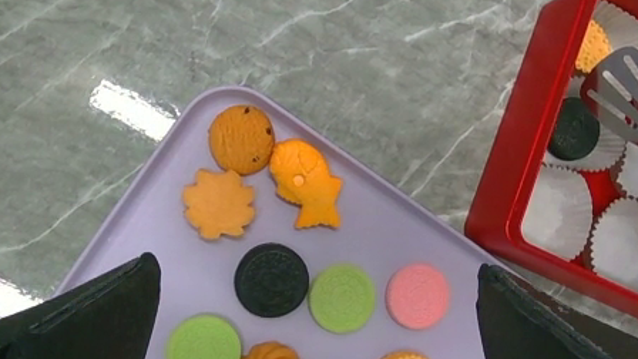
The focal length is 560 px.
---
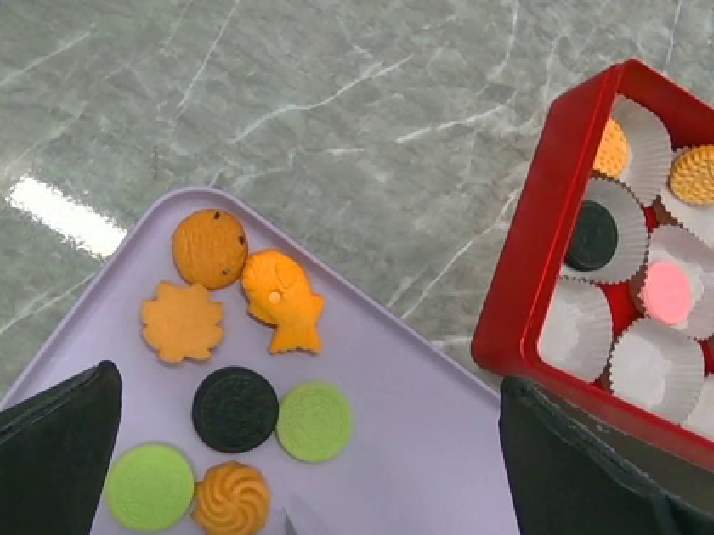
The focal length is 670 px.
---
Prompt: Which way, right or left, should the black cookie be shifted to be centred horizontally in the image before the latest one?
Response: left

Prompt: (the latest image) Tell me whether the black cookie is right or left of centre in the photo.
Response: left

